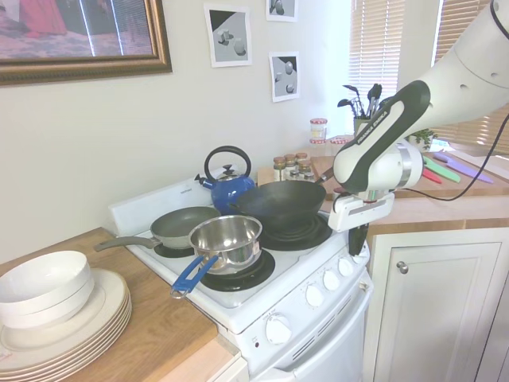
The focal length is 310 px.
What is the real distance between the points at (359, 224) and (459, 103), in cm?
38.9
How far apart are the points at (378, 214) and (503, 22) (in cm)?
50.2
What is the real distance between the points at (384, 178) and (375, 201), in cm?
16.2
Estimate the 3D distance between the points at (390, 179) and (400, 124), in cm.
14.8
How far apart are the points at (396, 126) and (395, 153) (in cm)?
12.5
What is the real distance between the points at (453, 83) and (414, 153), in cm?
19.9
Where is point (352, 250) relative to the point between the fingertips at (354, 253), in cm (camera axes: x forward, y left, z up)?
-1.0, 0.7, 1.0
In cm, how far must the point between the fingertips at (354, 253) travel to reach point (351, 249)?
1.7
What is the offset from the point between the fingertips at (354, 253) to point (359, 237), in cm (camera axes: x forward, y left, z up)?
-3.3, -0.2, 4.7
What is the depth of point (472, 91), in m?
0.425
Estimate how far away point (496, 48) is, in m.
0.381
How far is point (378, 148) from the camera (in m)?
0.536
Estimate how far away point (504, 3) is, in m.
0.366
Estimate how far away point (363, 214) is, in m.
0.766
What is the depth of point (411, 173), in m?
0.612
